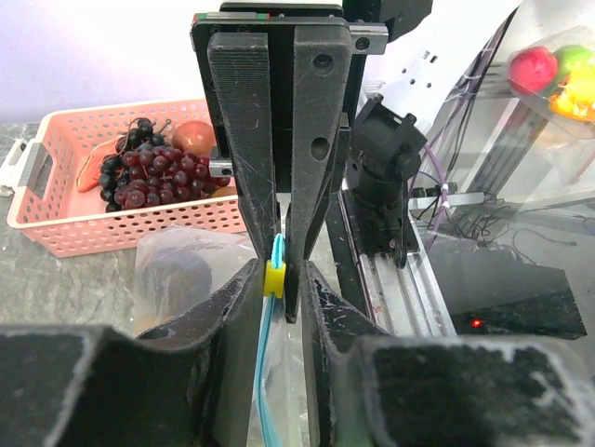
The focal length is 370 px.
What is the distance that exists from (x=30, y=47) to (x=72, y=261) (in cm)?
37.5

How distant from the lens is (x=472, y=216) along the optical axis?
3.390ft

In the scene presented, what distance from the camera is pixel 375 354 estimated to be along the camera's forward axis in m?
0.03

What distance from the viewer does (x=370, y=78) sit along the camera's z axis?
0.71m

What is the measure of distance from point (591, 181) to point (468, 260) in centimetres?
33.6

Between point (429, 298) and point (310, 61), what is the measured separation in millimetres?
376

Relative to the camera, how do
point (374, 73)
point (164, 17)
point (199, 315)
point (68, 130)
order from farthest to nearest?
point (374, 73), point (164, 17), point (68, 130), point (199, 315)

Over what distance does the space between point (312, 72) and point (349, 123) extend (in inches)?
2.16

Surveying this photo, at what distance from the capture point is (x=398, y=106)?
403mm

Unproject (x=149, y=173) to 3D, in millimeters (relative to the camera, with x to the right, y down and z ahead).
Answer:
(-181, -64, 445)

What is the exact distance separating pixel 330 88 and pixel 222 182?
1.198 feet

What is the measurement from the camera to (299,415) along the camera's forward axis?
1.197ft

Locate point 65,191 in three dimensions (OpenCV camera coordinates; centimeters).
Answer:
(-32.7, -4.9, 51.1)

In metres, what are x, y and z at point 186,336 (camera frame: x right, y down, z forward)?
(-0.021, 0.022, 0.071)

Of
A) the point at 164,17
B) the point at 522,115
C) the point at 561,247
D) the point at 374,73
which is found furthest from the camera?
the point at 561,247

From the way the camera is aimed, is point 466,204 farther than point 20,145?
Yes

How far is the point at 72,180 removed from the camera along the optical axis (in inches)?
20.91

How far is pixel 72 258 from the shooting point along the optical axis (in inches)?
18.47

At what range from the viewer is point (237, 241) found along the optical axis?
0.47m

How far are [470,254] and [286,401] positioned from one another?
0.77m

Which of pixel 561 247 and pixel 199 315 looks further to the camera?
pixel 561 247

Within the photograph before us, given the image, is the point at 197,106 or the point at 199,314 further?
the point at 197,106

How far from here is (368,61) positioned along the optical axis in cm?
68.1
